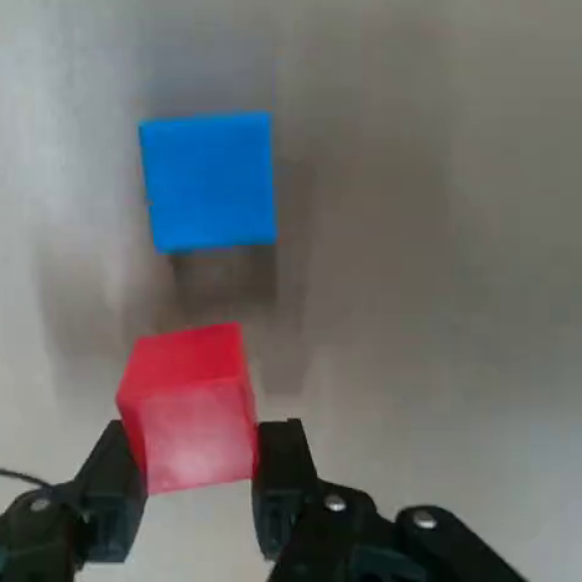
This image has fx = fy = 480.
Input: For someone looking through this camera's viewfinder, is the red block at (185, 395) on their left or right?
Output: left
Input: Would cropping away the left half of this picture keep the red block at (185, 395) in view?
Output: no
